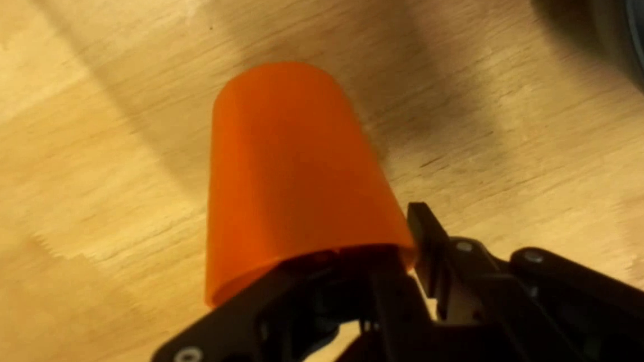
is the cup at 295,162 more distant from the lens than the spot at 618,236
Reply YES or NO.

NO

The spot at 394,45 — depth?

roughly 18.7 centimetres

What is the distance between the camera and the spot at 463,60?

roughly 19.1 centimetres

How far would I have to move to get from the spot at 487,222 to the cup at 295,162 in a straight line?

roughly 14.1 centimetres

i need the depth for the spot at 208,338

roughly 8.8 centimetres

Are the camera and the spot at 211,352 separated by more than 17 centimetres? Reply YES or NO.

NO

